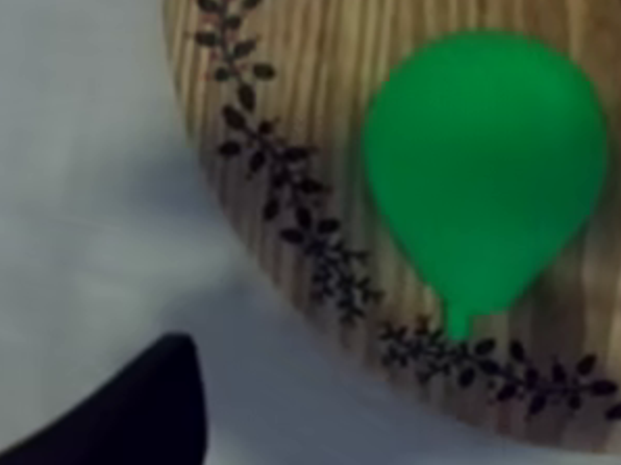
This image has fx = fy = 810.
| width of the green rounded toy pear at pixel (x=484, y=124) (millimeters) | 66 |
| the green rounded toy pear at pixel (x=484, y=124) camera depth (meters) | 0.21 |
